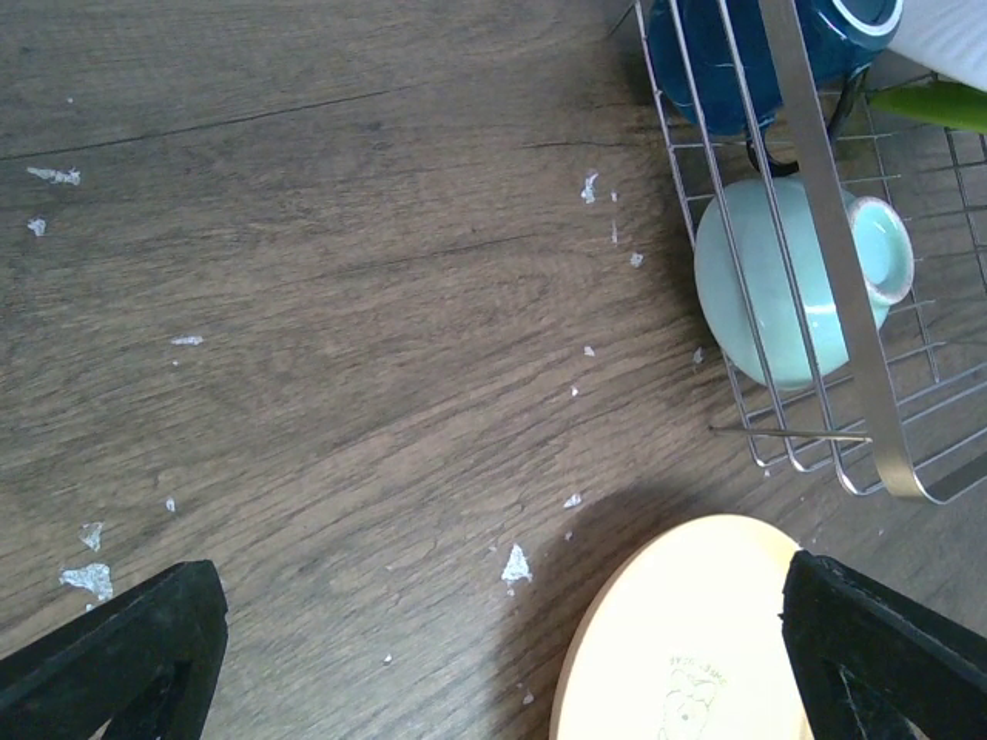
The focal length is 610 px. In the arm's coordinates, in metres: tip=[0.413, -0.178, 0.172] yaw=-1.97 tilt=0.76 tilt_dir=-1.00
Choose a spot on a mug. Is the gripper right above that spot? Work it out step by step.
Mug: pixel (844, 31)
Going straight down, the gripper lands at: (311, 526)
Offset right in the picture ≈ 0.192 m
Offset up in the picture ≈ 0.206 m
Picture right, in the arm's axes = (cos(yaw), sin(yaw)) = (cos(-1.97), sin(-1.97)) = (-0.389, -0.921)
Picture up, in the arm's axes = (-sin(yaw), cos(yaw)) = (0.921, -0.389)
Move = offset right · picture right + offset up · picture up = 0.192 · (-0.389, -0.921) + 0.206 · (0.921, -0.389) = (0.115, -0.257) m
New position = tip + move = (0.413, -0.178) + (0.115, -0.257) = (0.528, -0.435) m
Distance to move = √(0.115² + (-0.257)²) = 0.282 m
Lined up (within 0.02 m)? 0.282 ≥ 0.02, so no
